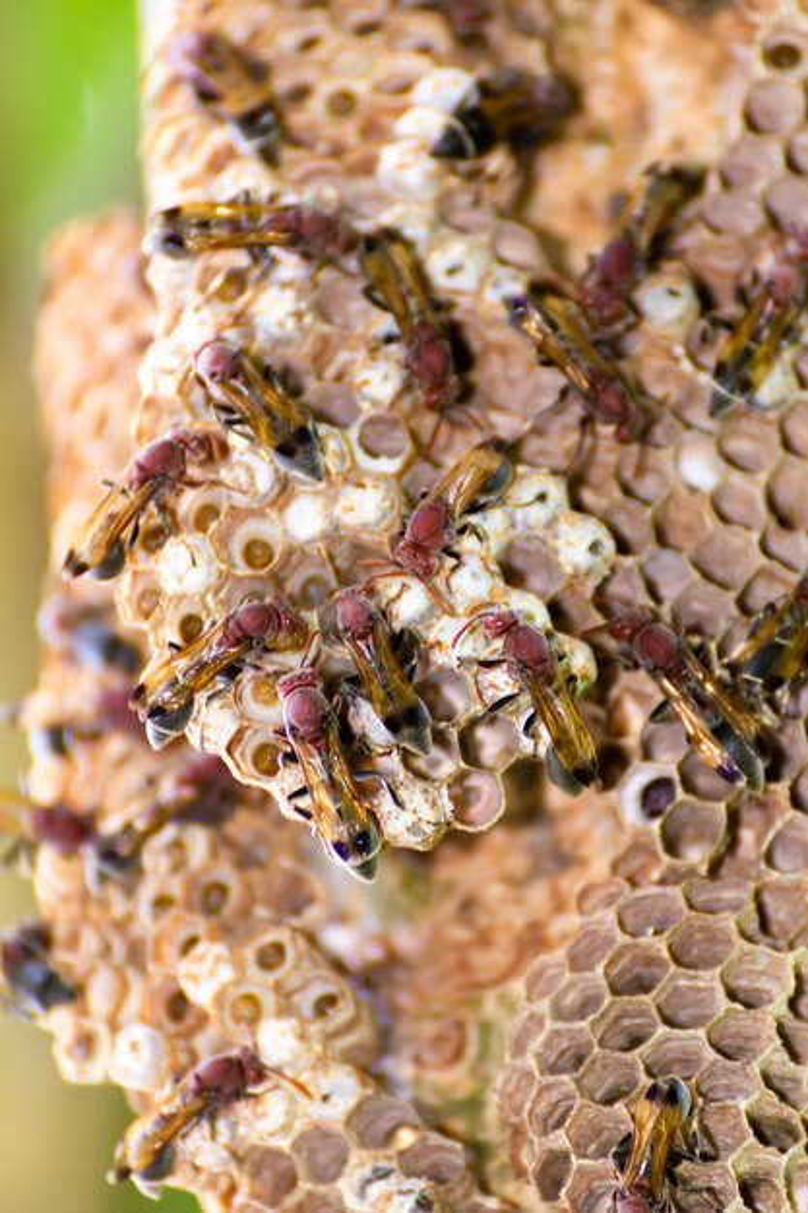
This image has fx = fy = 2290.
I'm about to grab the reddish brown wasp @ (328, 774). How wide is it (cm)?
About 0.4 cm
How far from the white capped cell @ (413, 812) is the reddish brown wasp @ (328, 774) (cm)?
About 0.7 cm
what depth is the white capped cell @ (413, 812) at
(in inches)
About 5.4 in
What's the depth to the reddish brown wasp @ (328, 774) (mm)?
About 134 mm
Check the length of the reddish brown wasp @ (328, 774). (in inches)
About 0.5 in
